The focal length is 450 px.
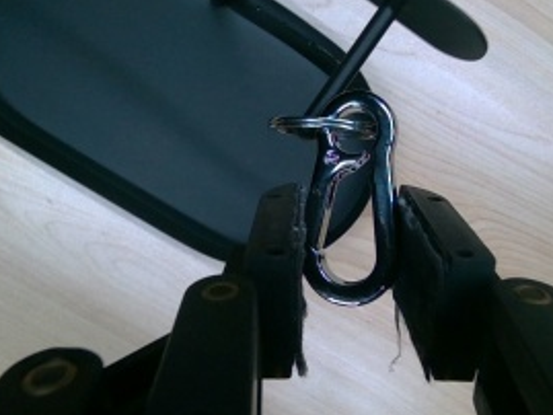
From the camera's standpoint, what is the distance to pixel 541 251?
0.305 m

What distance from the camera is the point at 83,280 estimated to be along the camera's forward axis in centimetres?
31.9

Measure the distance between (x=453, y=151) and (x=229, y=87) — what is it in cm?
15.8

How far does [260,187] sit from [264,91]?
0.064 m

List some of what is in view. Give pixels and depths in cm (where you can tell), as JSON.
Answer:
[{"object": "silver carabiner clip", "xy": [352, 216], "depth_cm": 30.3}, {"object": "small split ring", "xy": [321, 122]}]

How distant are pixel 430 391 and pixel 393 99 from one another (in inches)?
8.38

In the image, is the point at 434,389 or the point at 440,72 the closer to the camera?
the point at 440,72

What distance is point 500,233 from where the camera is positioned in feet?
1.000

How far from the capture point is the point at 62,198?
1.027 ft

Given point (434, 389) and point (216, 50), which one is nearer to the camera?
point (216, 50)

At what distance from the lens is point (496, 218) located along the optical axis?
304 mm

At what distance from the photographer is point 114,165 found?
308 mm

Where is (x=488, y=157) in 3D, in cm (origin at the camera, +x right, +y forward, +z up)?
(14.8, 29.9, 3.5)

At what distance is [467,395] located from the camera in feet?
1.047

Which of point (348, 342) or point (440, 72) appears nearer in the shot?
point (440, 72)

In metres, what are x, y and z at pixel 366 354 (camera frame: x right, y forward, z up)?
(0.066, 0.318, -0.106)

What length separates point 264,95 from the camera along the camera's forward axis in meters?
0.298

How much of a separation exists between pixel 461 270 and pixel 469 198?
255mm
